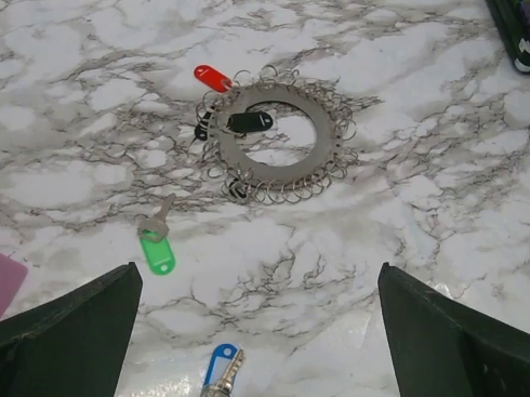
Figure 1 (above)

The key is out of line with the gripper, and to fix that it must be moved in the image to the right.
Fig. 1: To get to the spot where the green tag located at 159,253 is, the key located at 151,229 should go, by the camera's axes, 0.9 centimetres to the right, 2.1 centimetres down and 0.9 centimetres back.
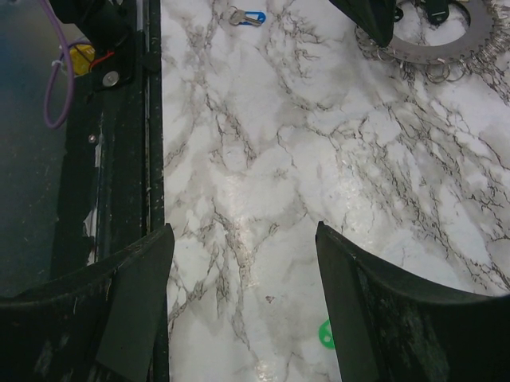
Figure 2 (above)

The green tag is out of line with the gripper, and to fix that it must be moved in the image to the left.
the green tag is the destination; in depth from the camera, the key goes closer
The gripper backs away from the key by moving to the right.
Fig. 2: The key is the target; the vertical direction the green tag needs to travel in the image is up.
